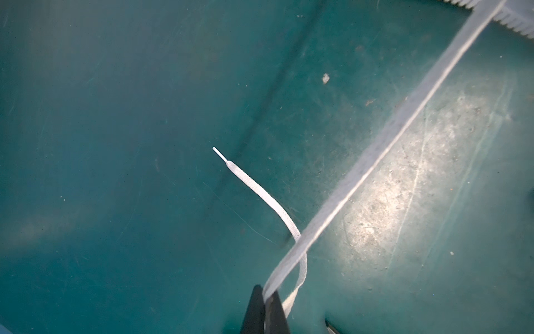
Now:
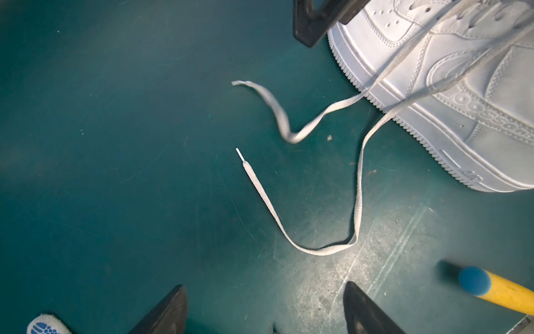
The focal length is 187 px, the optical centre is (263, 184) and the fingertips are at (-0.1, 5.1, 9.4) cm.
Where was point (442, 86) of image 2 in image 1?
out of view
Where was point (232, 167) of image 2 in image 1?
[218, 173]
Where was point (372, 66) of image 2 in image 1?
out of view
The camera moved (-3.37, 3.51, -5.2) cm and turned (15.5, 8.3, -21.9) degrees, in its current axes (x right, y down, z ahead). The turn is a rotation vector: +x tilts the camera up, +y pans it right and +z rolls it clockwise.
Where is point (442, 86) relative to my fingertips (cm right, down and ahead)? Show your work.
Match in image 1: out of view, so can't triangulate
Depth ≈ 16.4 cm
Right of the camera ≈ 15.7 cm
Down from the camera ≈ -8.0 cm
From the fingertips = (right, down, depth) − fingertips = (15.7, -8.0, 16.4) − (-0.1, 5.1, 9.4) = (15.8, -13.1, 7.0) cm
Between the fingers? no
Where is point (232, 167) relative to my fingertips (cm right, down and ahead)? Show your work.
Match in image 1: (218, 173)
Lens distortion: small
With the camera's turn undone = (218, 173) rotated by (-15.5, -8.3, 21.9) degrees = (186, 201)
Parallax in x = 186 − 232 = -46 px
Pixels from centre = 186 − 263 = -77 px
Depth = (focal length × move right − pixels from centre × move ahead) ÷ parallax = (187 × (-3.37) − (-77) × (-5.2)) ÷ (-46) = (-630.19 − 400.4) ÷ (-46) = -1030.59 ÷ (-46) = 22.4 cm
Right of the camera = (x − centre x) × depth ÷ focal length = (232 − 263) × 22.4 ÷ 187 = -3.7 cm
Down from the camera = (y − centre y) × depth ÷ focal length = (167 − 184) × 22.4 ÷ 187 = -2.0 cm
From the fingertips = (right, down, depth) − fingertips = (-3.7, -2.0, 22.4) − (-0.1, 5.1, 9.4) = (-3.6, -7.1, 13.0) cm
Between the fingers? no
